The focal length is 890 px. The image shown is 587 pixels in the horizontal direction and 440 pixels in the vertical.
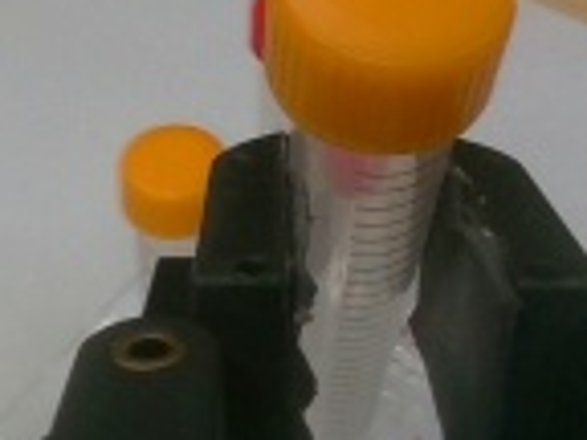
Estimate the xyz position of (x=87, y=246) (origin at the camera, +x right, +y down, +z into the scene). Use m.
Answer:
(-0.071, 0.009, 0.305)

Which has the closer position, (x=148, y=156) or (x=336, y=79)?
(x=336, y=79)

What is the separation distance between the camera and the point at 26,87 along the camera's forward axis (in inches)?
14.04

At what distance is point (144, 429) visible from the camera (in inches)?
2.38

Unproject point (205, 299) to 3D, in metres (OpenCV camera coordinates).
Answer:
(-0.007, 0.007, 0.074)

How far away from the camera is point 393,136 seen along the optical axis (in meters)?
0.064

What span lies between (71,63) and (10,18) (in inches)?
1.71

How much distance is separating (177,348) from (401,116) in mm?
25

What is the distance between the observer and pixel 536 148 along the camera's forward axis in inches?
13.63

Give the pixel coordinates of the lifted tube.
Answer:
[385, 144]

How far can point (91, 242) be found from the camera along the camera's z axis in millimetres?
306

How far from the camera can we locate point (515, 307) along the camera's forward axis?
0.241ft

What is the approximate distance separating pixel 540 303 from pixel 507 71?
0.320 m

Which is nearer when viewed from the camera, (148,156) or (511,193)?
(511,193)

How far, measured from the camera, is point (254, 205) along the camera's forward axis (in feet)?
0.272

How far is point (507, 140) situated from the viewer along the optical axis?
34.9 centimetres
